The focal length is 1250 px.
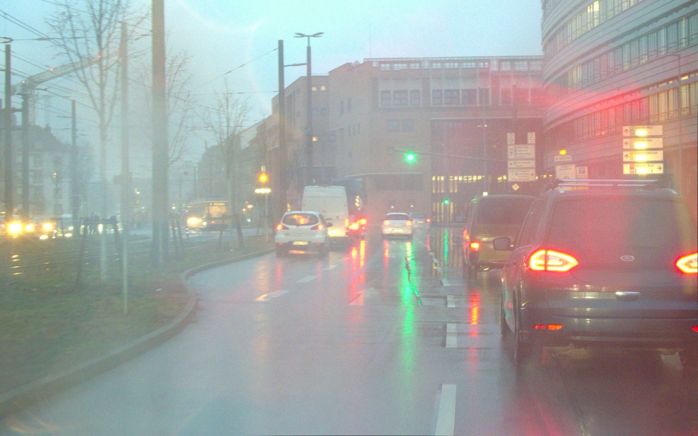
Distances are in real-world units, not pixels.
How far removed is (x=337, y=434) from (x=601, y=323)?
10.8ft

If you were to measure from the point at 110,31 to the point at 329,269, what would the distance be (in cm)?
2101

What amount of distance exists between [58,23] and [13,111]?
1734 inches

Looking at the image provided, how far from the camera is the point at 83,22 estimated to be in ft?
69.6

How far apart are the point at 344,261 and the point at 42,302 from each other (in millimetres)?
30448

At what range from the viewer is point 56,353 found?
11623 millimetres

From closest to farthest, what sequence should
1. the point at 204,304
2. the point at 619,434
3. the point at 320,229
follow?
the point at 619,434
the point at 204,304
the point at 320,229

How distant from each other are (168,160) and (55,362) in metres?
19.6

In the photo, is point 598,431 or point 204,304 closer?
point 598,431

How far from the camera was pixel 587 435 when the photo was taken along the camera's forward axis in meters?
10.6

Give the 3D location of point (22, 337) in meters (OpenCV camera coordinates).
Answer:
(-3.56, 1.35, 13.67)

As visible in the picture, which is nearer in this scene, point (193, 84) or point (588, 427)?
point (588, 427)

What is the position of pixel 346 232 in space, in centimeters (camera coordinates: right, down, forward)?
(-1, 75, 4889)

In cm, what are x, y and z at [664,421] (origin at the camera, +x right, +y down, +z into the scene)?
(270, 176, 1059)

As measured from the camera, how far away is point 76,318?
15.4 m

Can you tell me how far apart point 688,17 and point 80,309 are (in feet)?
140

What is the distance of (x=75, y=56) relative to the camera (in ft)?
69.9

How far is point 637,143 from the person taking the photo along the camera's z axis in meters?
55.9

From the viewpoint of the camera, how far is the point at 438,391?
10.8m

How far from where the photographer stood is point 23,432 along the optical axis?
8.21 metres

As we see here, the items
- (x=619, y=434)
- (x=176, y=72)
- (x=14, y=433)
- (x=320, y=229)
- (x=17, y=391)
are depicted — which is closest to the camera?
(x=14, y=433)

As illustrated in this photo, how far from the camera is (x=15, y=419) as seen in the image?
28.0ft

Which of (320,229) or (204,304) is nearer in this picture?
(204,304)
